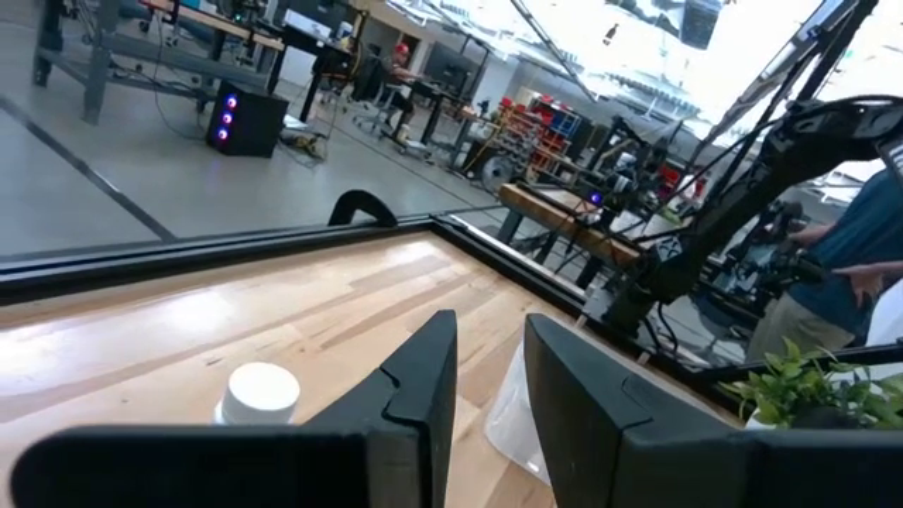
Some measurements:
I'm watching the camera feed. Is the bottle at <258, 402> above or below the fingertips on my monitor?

Below.

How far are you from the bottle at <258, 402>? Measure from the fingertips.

17.4 centimeters.

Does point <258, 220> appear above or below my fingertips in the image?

Above.

